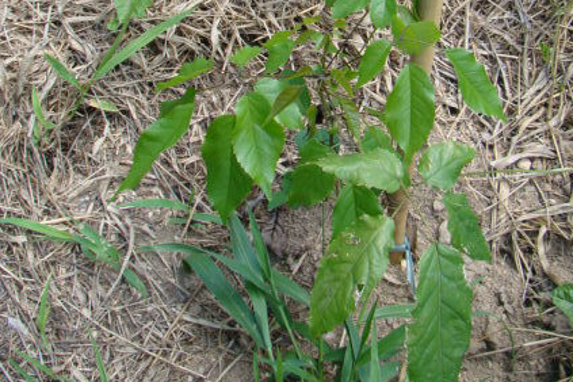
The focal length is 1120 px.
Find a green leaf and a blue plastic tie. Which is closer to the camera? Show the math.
Green leaf: pixel (439, 327), depth ≈ 70.0 cm
Blue plastic tie: pixel (409, 260), depth ≈ 89.2 cm
Comparison: 70.0 < 89.2
Closer: green leaf
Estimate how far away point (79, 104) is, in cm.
93.3
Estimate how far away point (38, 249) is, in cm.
88.9
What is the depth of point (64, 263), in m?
0.886
